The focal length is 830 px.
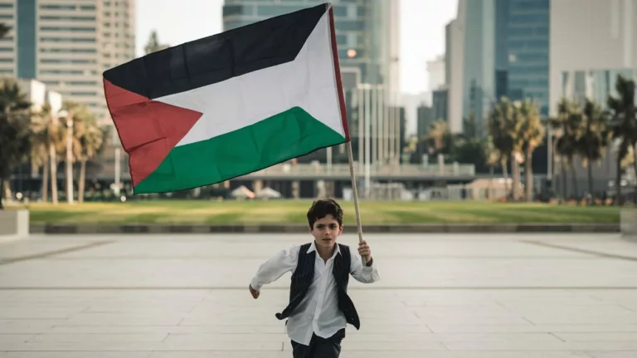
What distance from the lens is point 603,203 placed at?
72.4m

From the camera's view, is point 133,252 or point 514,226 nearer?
point 133,252

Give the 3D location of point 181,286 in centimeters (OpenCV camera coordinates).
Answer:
(-214, 167, 1295)

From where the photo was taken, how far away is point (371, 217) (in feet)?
135

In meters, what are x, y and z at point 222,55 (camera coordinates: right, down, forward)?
(-0.70, -0.90, 6.04)

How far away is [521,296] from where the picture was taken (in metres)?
11.6

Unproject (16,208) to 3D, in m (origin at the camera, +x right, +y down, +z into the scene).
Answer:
(-21.15, 2.03, 58.22)

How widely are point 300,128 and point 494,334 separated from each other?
3690mm

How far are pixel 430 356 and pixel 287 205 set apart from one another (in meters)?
60.9

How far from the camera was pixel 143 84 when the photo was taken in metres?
6.13

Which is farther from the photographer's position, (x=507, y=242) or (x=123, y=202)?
(x=123, y=202)

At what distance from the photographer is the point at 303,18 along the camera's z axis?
593 cm

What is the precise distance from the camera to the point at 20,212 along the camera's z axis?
27.0m

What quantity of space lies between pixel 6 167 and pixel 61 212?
15.8m

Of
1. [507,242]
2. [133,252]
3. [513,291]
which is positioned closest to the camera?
[513,291]

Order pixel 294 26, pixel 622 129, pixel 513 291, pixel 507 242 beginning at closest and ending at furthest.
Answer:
pixel 294 26 → pixel 513 291 → pixel 507 242 → pixel 622 129

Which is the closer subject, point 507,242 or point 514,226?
point 507,242

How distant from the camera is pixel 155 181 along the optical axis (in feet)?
20.1

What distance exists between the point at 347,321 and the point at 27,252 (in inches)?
662

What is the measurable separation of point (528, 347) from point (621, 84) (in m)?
72.6

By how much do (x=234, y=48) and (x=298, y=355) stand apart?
2.32 m

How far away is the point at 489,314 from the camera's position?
32.5ft

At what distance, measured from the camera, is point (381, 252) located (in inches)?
801
